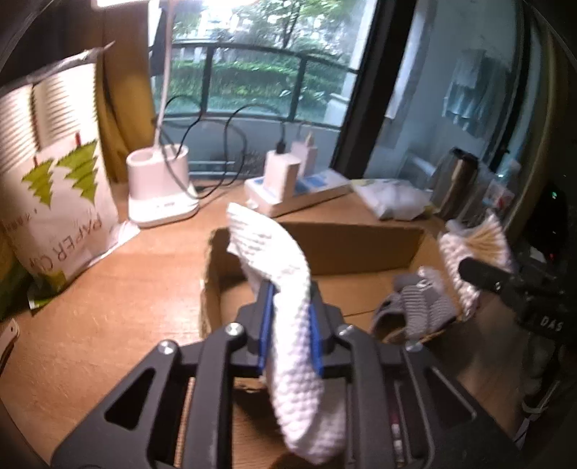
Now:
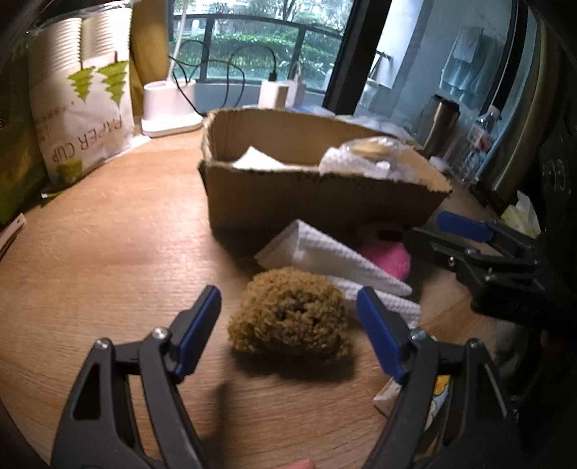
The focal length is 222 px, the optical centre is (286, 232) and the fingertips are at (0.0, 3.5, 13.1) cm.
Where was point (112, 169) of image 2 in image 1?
[100, 278]
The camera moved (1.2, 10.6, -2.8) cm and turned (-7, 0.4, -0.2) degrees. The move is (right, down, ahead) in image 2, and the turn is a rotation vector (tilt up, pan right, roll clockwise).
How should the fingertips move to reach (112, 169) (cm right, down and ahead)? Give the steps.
In image 1: (100, 278)
Lens distortion: too large to triangulate
Estimated depth ≈ 20.3 cm
Right of the camera ≈ -21.5 cm
Down from the camera ≈ -7.8 cm
Offset = (right, down, depth) − fingertips = (-21.5, -7.8, 20.3) − (0.0, 3.5, 13.1) = (-21.5, -11.3, 7.2) cm
Is that point where the fingertips would close? no
